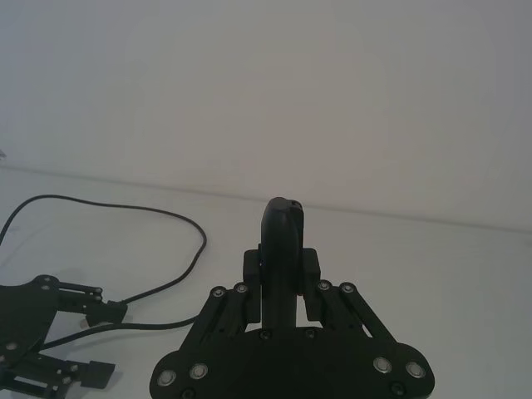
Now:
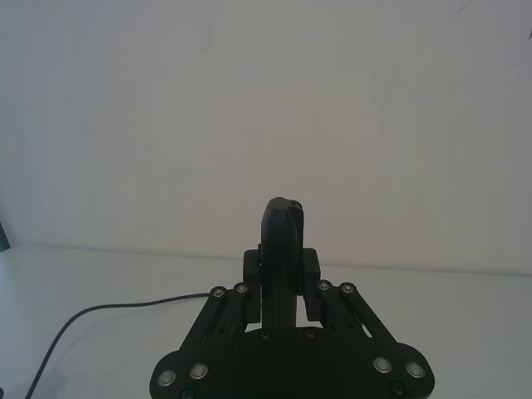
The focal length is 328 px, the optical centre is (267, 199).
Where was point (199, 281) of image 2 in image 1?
[146, 205]
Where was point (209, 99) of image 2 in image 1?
[165, 19]
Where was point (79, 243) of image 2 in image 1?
[25, 163]
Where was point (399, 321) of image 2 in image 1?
[325, 249]
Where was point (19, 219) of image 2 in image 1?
out of view
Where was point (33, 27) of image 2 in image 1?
out of view
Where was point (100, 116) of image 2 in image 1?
[48, 24]
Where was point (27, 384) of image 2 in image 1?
out of view
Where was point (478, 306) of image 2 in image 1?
[395, 242]
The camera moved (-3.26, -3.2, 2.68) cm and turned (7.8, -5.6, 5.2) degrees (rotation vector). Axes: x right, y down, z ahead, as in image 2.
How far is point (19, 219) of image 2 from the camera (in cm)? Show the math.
Same point in image 1: out of view, so can't triangulate
Estimated depth ≈ 68.7 cm
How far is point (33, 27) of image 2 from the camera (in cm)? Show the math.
Same point in image 1: out of view, so can't triangulate
Estimated depth ≈ 50.8 cm
